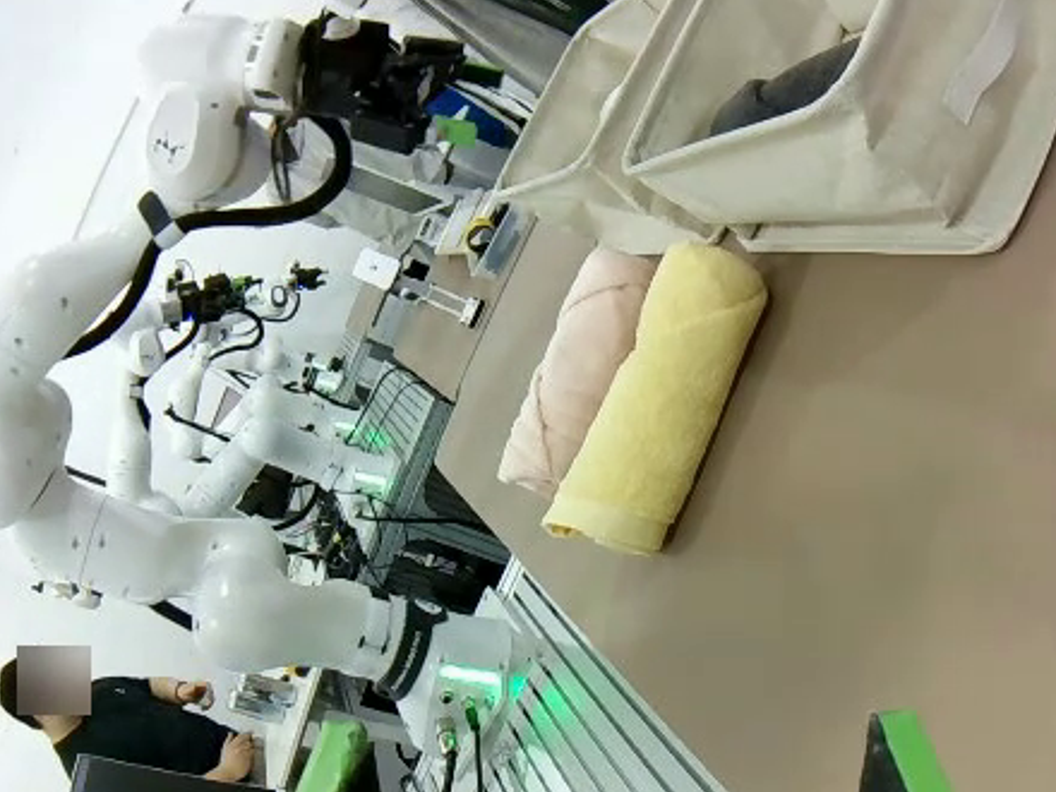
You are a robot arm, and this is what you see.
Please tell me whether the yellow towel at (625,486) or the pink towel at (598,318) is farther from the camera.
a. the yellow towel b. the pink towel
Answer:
b
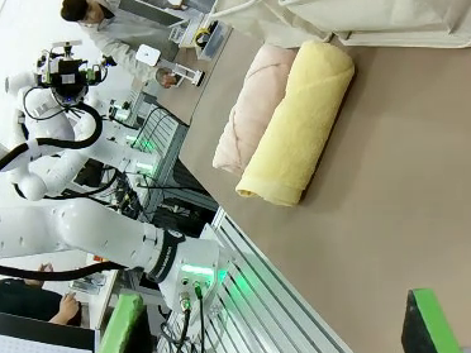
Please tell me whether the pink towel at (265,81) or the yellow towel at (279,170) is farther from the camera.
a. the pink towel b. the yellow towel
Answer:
a
